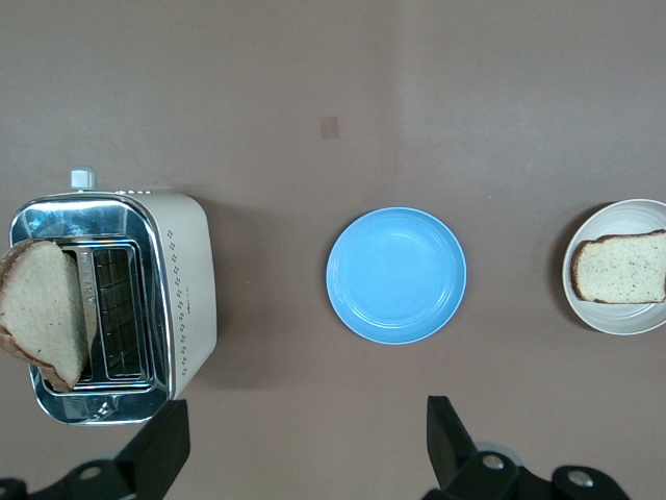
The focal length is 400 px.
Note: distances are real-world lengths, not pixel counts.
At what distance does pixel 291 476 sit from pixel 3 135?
2.154ft

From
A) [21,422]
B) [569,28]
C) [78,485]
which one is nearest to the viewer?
[78,485]

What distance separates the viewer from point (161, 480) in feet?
0.415

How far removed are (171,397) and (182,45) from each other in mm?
450

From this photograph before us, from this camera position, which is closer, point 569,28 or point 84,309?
point 84,309

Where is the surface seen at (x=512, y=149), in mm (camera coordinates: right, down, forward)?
(248, -148, 565)

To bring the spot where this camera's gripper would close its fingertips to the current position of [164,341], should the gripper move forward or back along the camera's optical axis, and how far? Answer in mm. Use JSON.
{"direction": "forward", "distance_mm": 258}

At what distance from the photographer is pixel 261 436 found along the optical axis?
0.631 metres

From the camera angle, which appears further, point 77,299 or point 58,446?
point 58,446

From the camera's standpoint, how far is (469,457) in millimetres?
111

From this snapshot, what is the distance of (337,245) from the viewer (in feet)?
1.848

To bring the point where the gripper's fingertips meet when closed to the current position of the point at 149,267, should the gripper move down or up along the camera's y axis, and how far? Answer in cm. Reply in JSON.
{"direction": "up", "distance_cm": 4.9}

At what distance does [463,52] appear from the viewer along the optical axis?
0.544 meters

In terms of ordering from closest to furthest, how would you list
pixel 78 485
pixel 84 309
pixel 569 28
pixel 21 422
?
1. pixel 78 485
2. pixel 84 309
3. pixel 569 28
4. pixel 21 422

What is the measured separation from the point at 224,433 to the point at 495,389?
43.0cm

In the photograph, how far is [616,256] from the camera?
1.879ft

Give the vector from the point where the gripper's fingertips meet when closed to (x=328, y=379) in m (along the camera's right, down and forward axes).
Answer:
(-0.002, 0.130, 0.453)

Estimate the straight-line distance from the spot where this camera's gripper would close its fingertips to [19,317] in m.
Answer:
0.326

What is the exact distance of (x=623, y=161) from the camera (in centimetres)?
56.8

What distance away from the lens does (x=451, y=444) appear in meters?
0.117

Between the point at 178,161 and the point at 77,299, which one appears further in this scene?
the point at 178,161

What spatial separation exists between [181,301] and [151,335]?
0.157 feet

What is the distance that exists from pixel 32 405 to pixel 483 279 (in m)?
0.715

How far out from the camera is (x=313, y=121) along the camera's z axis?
21.92 inches

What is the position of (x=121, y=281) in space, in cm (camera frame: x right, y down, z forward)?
(-22.8, 2.9, 42.5)

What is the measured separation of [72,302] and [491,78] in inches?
22.91

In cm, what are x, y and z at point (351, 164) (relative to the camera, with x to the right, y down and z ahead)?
(2.1, -12.7, 56.7)
